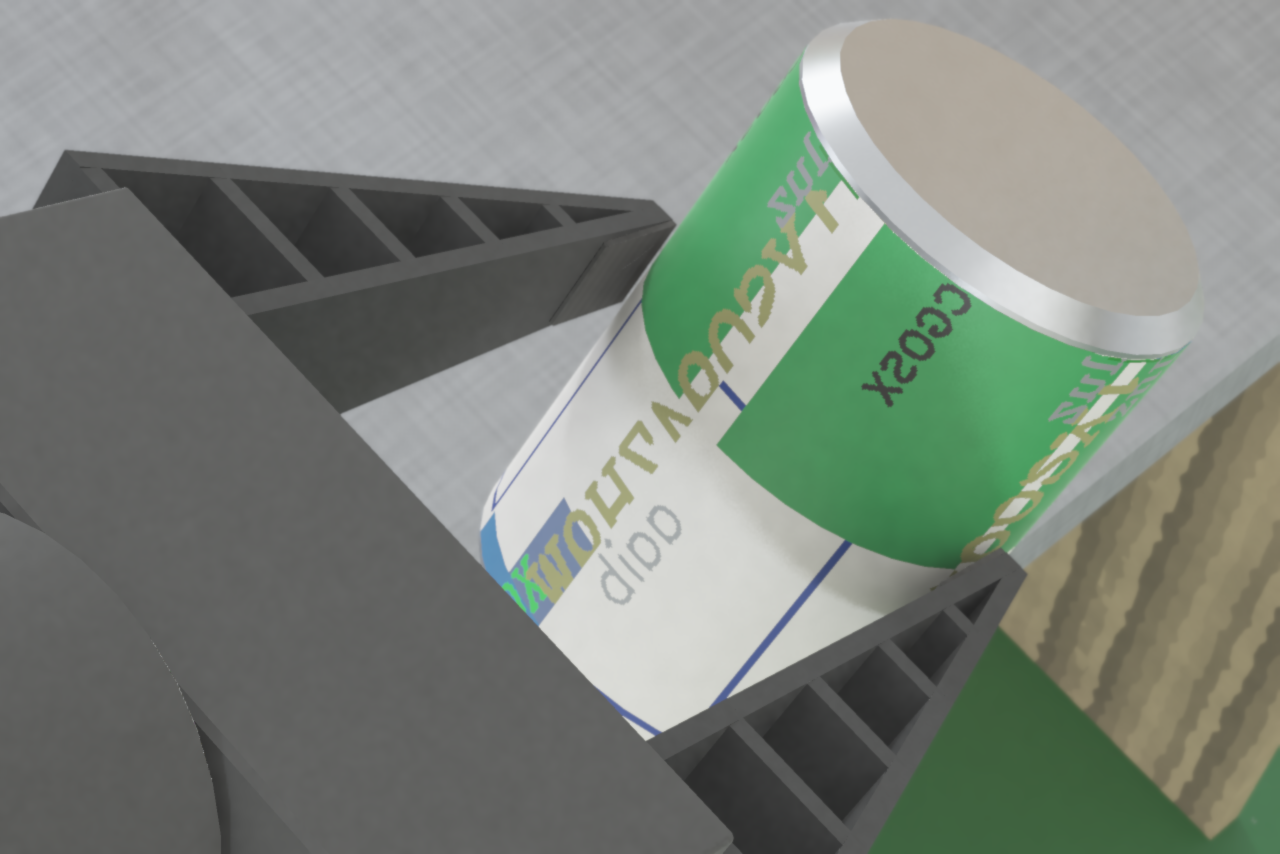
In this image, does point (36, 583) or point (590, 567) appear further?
point (590, 567)

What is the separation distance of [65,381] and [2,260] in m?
0.020

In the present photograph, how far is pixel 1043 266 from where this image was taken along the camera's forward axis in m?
0.429

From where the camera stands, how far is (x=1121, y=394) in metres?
0.442

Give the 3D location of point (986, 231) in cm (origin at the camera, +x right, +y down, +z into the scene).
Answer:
(5.0, -2.8, 42.8)

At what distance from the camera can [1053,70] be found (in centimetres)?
90.7

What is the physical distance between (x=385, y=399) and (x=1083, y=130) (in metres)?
0.402

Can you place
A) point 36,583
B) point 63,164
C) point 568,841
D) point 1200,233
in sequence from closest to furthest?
point 36,583 → point 568,841 → point 63,164 → point 1200,233

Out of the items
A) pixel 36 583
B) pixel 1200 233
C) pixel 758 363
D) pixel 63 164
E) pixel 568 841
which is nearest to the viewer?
pixel 36 583

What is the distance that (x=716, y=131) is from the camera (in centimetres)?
89.2

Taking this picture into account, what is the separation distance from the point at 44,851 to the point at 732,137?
2.041ft

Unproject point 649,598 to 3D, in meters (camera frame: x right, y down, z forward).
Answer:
(0.001, 0.027, 0.462)

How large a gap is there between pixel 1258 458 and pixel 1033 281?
0.844m

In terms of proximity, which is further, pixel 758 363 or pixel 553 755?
pixel 758 363

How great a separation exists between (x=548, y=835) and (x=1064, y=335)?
13.5cm

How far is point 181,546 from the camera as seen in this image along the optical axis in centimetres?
33.0

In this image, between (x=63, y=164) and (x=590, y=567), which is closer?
(x=63, y=164)

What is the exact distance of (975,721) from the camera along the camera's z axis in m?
1.536

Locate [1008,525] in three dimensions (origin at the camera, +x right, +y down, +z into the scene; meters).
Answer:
(0.057, 0.015, 0.457)

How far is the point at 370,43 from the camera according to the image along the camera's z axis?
35.58 inches

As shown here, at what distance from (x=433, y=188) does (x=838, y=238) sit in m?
0.061

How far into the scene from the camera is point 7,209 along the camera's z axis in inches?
34.31

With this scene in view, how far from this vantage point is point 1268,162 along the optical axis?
2.930 feet
